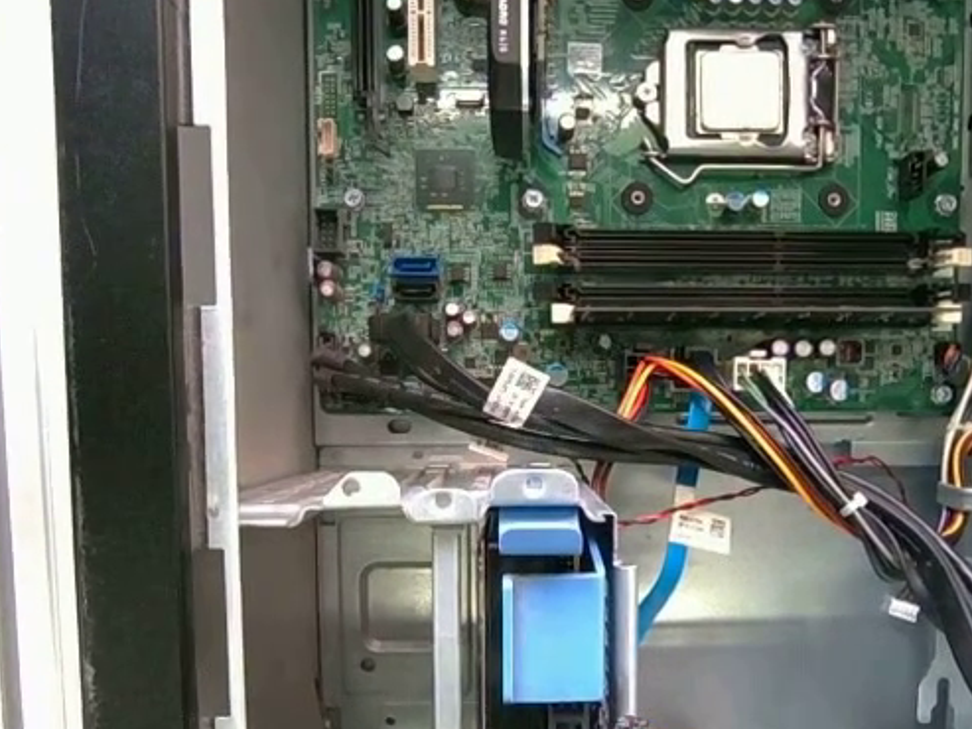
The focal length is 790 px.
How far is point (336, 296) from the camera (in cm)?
28.4
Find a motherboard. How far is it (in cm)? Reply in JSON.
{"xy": [588, 178], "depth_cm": 29.0}
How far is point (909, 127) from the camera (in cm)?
29.3
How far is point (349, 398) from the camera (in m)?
0.281
